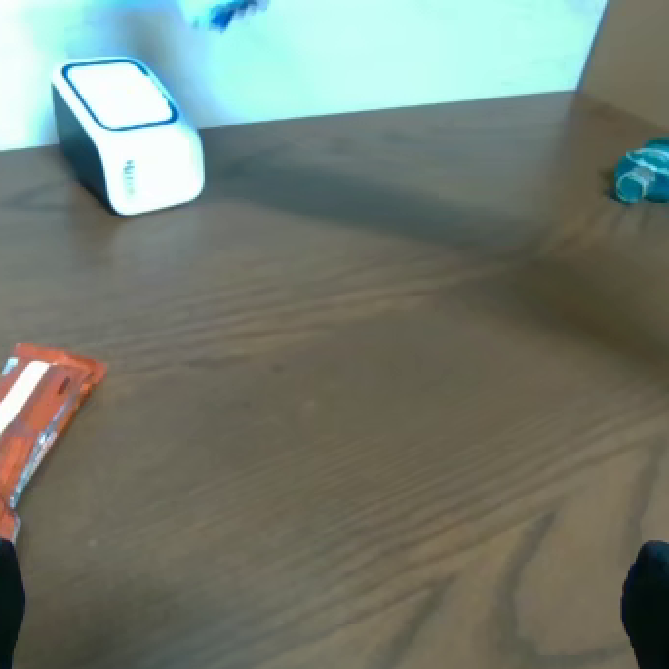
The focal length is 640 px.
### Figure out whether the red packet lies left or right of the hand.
left

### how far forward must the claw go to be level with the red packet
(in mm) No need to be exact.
241mm or so.

